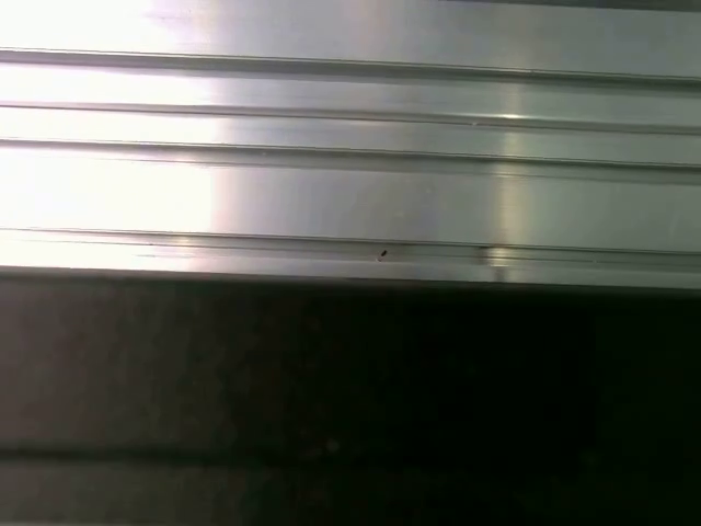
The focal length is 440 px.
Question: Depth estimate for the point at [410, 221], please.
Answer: I'd say 198 mm.

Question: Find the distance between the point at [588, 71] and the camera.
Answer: Roughly 193 mm.

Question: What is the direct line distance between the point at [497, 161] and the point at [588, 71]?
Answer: Estimated: 57 mm.

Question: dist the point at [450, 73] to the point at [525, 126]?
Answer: 41 mm or so.

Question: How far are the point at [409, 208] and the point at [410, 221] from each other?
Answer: Just about 6 mm.

